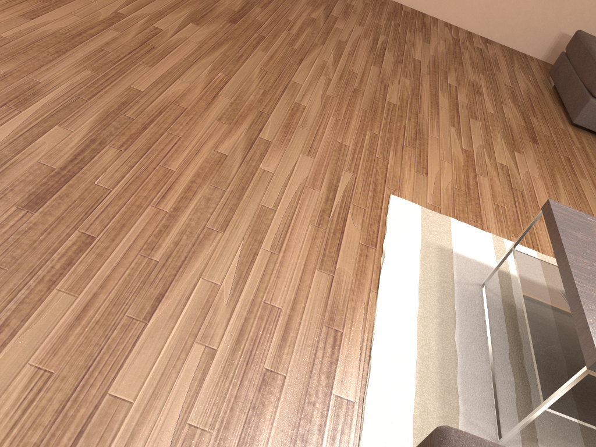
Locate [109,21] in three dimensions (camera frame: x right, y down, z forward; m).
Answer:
(-1.24, -1.34, 3.41)

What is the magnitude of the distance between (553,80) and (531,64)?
535 mm

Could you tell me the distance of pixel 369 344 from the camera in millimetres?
2028

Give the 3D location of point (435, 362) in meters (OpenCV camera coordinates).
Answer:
(0.55, 0.55, 2.05)

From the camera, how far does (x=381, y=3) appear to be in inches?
227

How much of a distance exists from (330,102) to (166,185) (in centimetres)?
157

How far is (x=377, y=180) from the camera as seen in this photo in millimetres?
2953

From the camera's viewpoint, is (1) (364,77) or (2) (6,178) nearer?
(2) (6,178)

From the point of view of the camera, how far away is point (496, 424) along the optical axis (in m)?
1.91

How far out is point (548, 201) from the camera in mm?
2168

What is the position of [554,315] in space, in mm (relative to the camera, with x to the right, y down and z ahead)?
(1034, 371, 2077)

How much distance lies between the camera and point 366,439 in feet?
5.62

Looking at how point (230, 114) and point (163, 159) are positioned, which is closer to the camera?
point (163, 159)

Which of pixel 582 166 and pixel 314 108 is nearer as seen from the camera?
pixel 314 108

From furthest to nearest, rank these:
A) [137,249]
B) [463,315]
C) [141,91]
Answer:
[141,91]
[463,315]
[137,249]

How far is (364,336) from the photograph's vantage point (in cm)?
205

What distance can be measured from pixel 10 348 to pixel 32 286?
0.81 feet

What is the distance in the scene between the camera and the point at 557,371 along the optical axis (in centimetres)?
184

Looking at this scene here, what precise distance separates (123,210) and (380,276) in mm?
1160

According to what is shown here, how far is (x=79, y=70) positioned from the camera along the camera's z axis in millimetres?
2859

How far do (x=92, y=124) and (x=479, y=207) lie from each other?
2.19m

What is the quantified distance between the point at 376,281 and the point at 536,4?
4915 mm

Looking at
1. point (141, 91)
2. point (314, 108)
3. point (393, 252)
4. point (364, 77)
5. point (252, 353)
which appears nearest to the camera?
point (252, 353)
